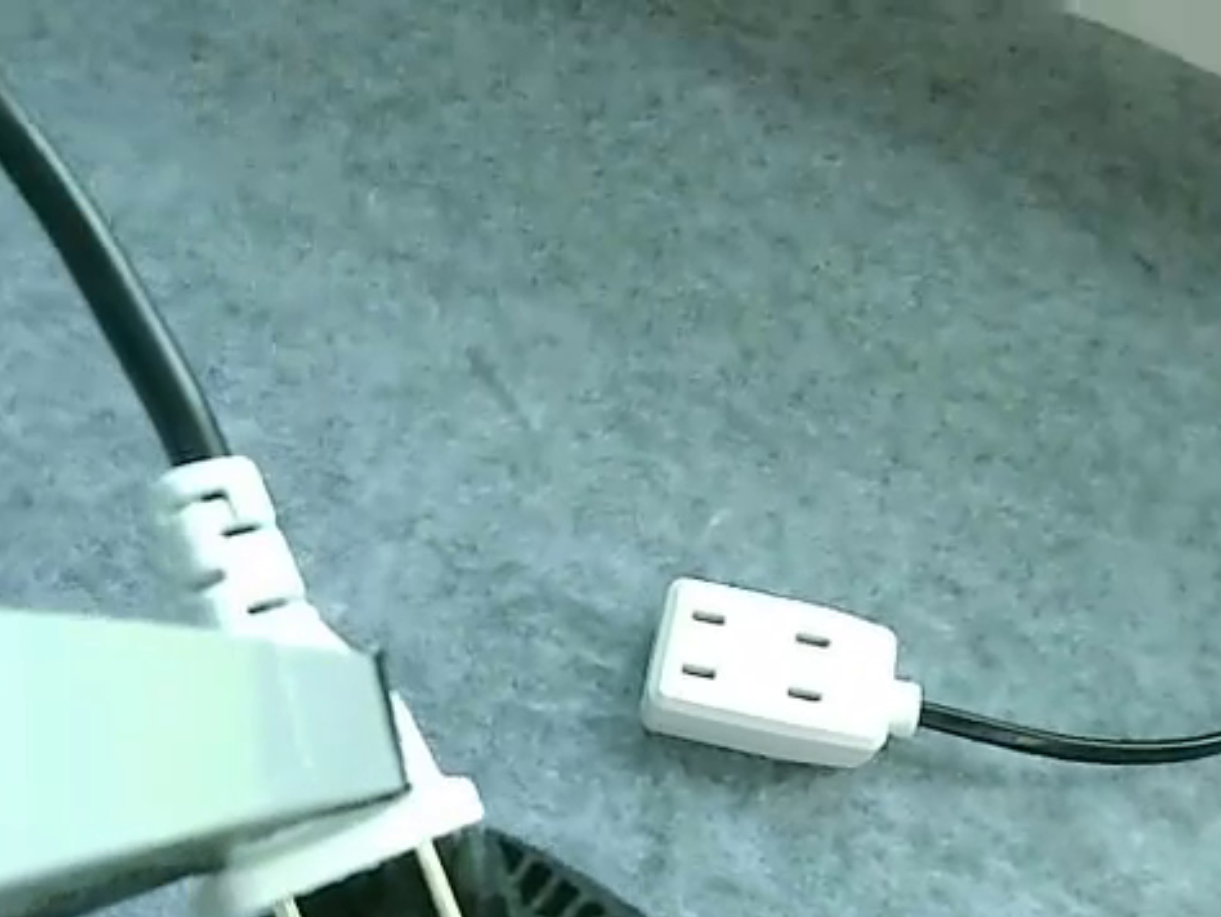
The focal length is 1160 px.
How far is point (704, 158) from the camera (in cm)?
35.0
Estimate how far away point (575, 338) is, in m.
0.308
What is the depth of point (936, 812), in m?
0.253
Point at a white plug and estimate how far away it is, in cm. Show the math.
Location: (756, 671)
Opposite edges: (654, 651), (922, 708)
Span in pixels = √((922 - 654)² + (708 - 651)²) = 274 px
Actual span ≈ 5.8 cm
Distance from the camera = focal length · actual span / span in pixels = 1160 · 5.8 / 274 = 24.6 cm
